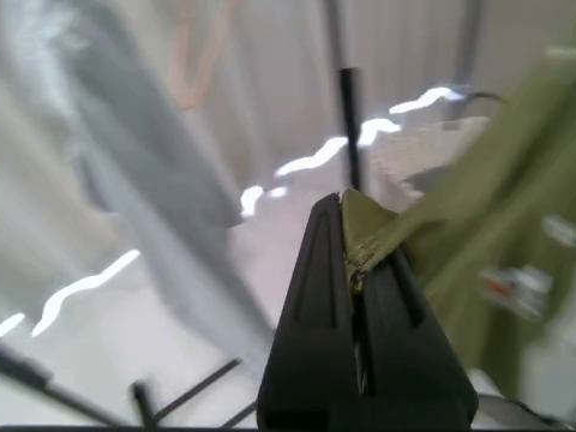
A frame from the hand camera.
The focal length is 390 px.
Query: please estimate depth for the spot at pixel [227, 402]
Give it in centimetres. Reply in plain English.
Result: The range from the camera to the spot at pixel [227, 402] is 106.6 cm.
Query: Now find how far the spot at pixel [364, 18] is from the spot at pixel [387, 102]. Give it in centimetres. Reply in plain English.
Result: The 3D distance between the spot at pixel [387, 102] and the spot at pixel [364, 18] comes to 41.2 cm.
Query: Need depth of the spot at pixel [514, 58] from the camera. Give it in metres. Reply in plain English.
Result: Measured from the camera, the spot at pixel [514, 58] is 1.356 m away.
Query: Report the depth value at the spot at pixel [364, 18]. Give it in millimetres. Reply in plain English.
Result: The camera sees the spot at pixel [364, 18] at a depth of 1370 mm.
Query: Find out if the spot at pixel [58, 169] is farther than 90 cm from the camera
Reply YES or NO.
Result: YES
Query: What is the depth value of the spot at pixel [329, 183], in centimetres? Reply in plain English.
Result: Along the camera's viewing axis, the spot at pixel [329, 183] is 157.8 cm out.
